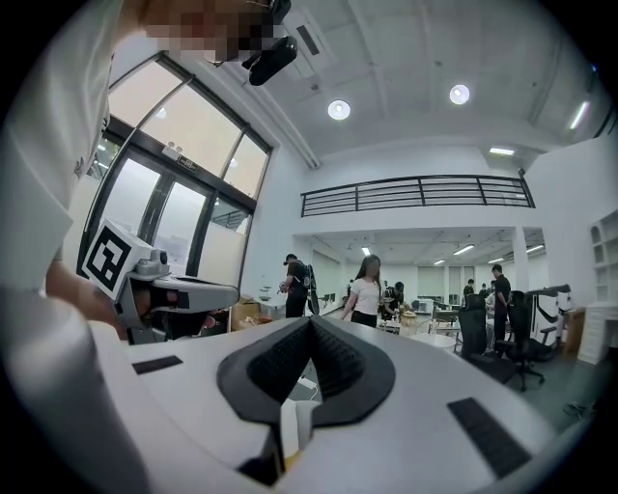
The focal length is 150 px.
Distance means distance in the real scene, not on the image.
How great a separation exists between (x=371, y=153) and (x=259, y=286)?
4643 millimetres

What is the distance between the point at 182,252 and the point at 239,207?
4.822 feet

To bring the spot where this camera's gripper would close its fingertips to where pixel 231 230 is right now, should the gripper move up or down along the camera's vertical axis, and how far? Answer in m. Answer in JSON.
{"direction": "up", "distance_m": 0.378}

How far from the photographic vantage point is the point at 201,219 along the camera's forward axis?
2.16 m

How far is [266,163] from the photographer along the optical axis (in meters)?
3.51

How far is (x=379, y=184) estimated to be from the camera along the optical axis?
3.31m

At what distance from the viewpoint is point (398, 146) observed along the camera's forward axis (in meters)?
3.32

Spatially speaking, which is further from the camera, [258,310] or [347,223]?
[347,223]

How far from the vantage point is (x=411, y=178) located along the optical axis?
2912 mm

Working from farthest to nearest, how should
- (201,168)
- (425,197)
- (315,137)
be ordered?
(315,137) > (425,197) > (201,168)

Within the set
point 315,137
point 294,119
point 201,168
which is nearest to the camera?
point 201,168

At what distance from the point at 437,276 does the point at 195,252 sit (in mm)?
9124

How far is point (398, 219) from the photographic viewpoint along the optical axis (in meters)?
2.79

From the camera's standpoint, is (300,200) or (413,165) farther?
(300,200)

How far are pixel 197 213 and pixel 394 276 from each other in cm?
811.9

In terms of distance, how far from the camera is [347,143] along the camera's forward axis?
3838mm

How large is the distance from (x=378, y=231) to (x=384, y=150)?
8.363 ft

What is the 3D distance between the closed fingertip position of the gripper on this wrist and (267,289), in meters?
2.85

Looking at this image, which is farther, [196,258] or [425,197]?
[425,197]

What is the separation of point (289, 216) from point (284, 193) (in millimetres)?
630

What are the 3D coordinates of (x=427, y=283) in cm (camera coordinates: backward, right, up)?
(-594.9, 575.8, -185.2)

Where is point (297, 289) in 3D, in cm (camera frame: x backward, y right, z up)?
(-238.1, -22.0, -74.5)

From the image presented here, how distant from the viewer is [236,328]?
2.01 m

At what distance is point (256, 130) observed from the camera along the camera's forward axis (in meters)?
3.09

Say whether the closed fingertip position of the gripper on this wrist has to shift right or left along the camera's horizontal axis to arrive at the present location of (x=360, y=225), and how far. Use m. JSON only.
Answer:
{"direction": "right", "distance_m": 1.128}

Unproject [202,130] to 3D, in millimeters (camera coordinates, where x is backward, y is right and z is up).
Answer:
(-2007, -2146, 2280)

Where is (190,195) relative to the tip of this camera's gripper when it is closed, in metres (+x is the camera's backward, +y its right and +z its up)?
(-1.862, -2.025, 0.908)
